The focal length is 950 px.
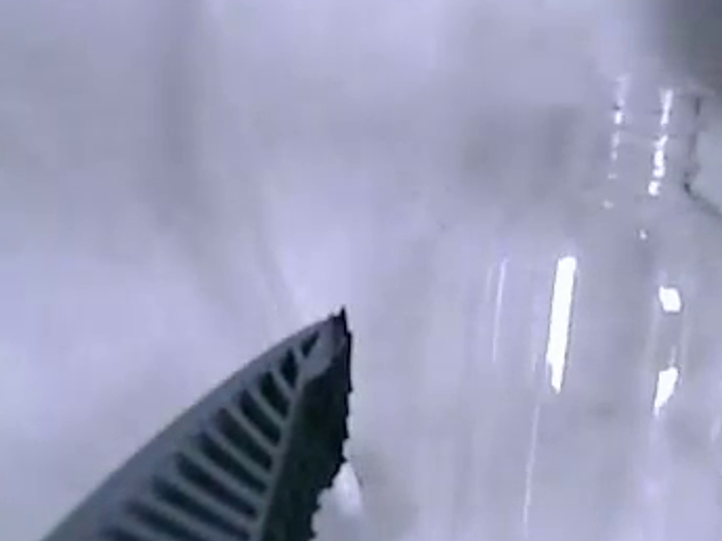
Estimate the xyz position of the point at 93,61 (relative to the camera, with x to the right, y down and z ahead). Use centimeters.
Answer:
(-4.2, -3.3, 15.2)

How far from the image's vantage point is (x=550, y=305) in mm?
159

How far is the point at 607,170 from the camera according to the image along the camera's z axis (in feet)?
0.500

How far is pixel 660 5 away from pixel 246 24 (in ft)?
0.215

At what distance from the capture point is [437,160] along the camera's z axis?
15.4cm

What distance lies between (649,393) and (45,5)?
0.118 meters

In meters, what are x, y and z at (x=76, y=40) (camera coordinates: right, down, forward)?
(-0.045, -0.036, 0.151)

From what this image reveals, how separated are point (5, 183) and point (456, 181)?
0.073 m

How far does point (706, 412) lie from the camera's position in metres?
0.162

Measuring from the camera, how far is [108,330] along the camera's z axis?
164 mm

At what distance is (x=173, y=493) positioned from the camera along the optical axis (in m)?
0.097

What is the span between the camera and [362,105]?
0.152 metres

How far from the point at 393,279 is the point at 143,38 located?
0.183 ft

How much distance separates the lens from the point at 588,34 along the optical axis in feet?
0.481

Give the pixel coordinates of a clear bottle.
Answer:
[563,477]
